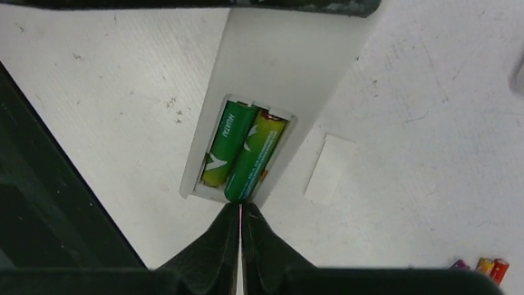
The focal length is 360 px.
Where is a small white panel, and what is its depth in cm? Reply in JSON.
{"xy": [330, 181], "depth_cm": 31.0}
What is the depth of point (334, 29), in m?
0.085
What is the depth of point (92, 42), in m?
0.294
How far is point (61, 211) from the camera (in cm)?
35.6
